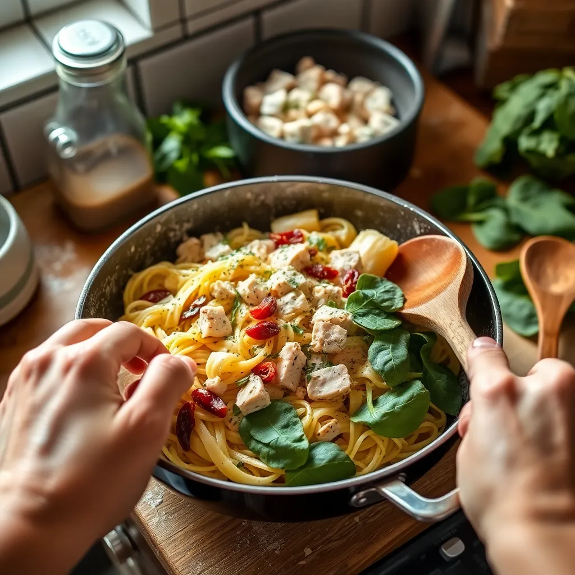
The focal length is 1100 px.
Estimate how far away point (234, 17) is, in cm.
95.9
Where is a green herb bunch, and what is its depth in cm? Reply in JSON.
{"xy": [188, 147], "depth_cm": 92.7}
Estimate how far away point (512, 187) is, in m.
0.93
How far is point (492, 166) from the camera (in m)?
0.96
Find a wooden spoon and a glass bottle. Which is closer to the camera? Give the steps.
Wooden spoon: pixel (436, 288), depth: about 76.0 cm
Glass bottle: pixel (96, 130), depth: about 86.7 cm
Compare the depths: 76.0 < 86.7
Closer to the camera: wooden spoon
